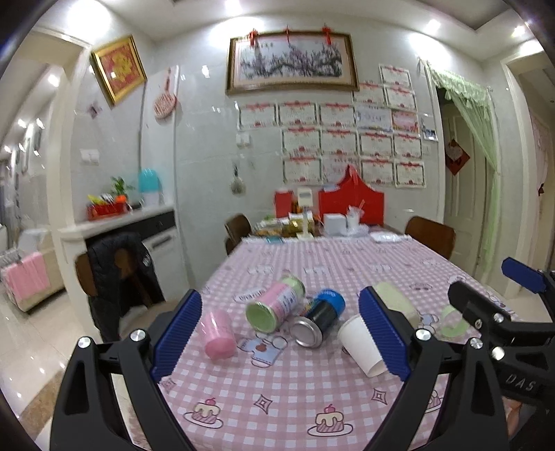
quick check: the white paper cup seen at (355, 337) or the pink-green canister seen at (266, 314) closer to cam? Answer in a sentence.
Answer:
Weighing the white paper cup seen at (355, 337) against the pink-green canister seen at (266, 314) for camera distance, the nearer is the white paper cup.
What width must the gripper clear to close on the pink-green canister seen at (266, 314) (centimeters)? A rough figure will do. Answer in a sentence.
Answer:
The breadth of the pink-green canister seen at (266, 314) is about 6 centimeters.
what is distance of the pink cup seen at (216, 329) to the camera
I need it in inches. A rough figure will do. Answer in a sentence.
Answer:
From the lens, the pink cup seen at (216, 329) is about 12 inches away.
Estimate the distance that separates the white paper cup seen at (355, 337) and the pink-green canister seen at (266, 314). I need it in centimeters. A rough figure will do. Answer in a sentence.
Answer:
Going straight from the white paper cup seen at (355, 337) to the pink-green canister seen at (266, 314) covers 16 centimeters.
